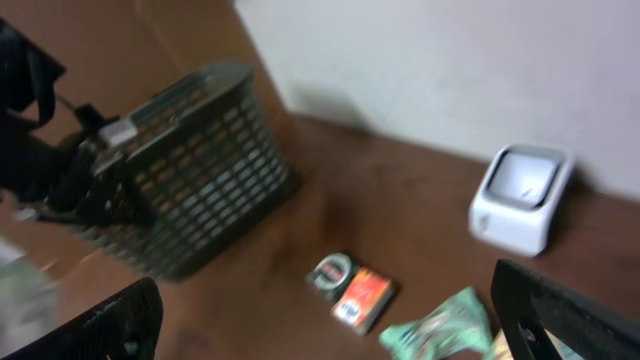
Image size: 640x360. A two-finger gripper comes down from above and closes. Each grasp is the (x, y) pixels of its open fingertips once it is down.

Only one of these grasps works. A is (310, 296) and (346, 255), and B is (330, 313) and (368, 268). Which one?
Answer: B

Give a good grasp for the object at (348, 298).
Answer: [[330, 312], [368, 268]]

